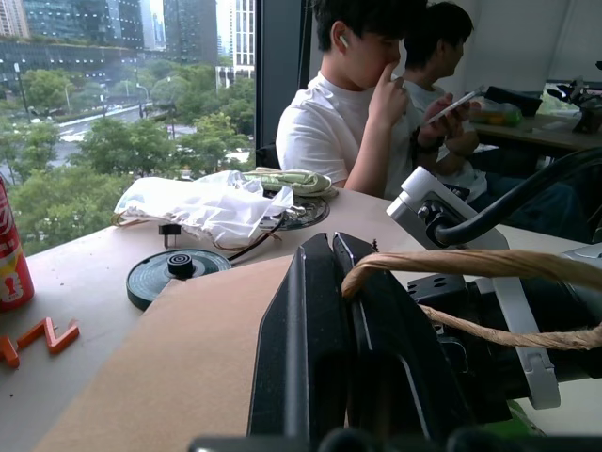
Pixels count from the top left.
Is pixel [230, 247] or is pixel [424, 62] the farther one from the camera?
pixel [424, 62]
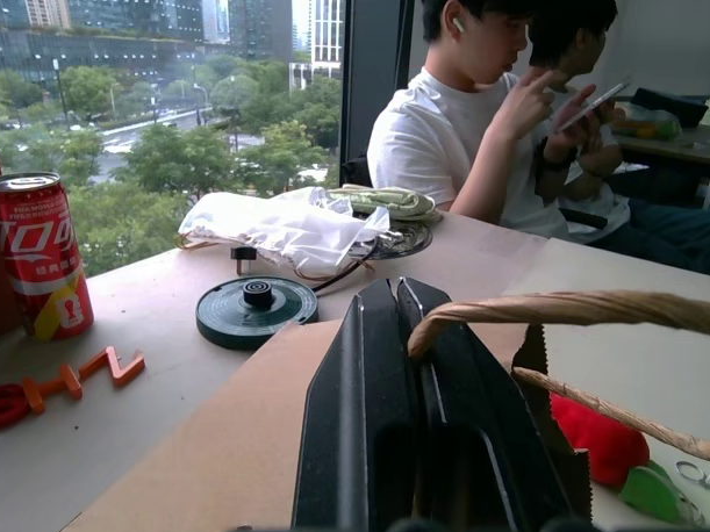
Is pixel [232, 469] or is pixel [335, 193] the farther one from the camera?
pixel [335, 193]
